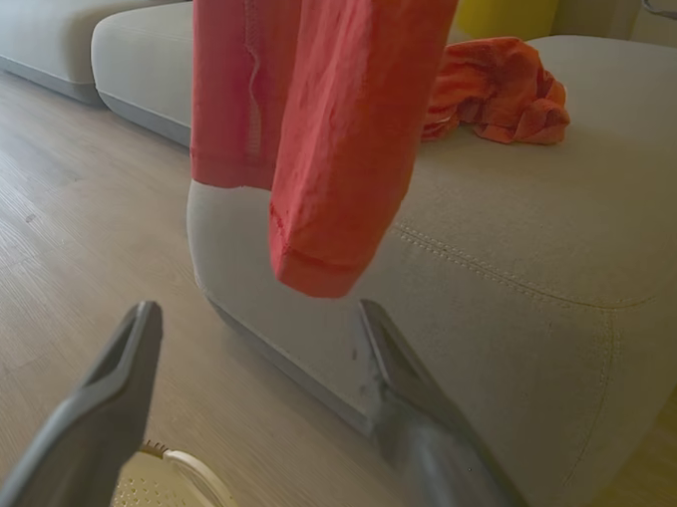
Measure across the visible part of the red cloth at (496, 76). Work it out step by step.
Actual span ≈ 10.2 cm
Endpoints: (495, 140), (498, 38)
Apparent span = √((498 - 495)² + (140 - 38)²) = 102 px
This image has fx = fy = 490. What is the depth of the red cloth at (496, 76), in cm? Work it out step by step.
Depth = focal length · actual span / apparent span = 490 · 10.2 / 102 = 49.0 cm
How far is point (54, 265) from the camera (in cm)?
101.7
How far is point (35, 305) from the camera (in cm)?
91.0
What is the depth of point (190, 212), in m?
0.686
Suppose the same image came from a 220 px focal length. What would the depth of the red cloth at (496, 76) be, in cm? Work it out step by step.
Depth = focal length · actual span / apparent span = 220 · 10.2 / 102 = 22.0 cm
